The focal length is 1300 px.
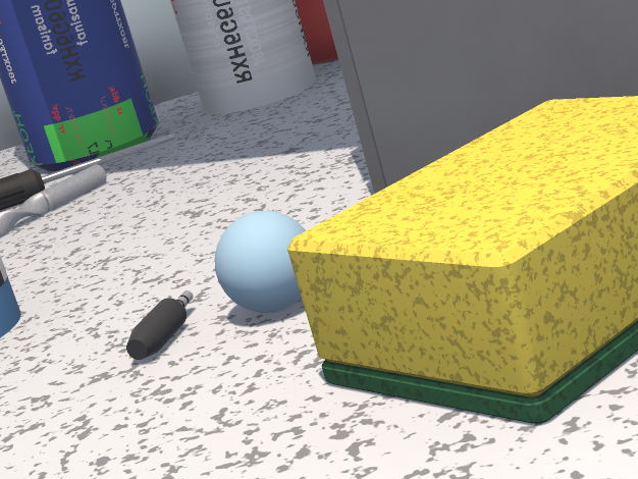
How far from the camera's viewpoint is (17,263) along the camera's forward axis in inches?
20.82

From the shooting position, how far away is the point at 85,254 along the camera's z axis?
20.24 inches

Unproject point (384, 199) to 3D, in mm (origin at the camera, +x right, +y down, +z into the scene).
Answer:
(17, -10, 330)

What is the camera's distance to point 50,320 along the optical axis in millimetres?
444

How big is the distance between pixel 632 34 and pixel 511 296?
0.138m

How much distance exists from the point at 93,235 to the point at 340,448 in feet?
0.881

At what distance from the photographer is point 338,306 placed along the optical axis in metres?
0.312

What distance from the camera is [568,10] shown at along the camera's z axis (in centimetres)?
38.4

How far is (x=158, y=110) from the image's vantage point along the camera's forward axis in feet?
2.575

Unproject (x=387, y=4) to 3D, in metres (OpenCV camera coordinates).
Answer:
(0.022, -0.075, 0.416)

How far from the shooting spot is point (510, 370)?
0.277 metres

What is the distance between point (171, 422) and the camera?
0.333 m

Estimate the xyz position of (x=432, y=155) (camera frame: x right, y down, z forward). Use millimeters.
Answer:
(38, -28, 430)

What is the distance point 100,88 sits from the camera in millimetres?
670

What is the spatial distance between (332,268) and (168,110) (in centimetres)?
48.4
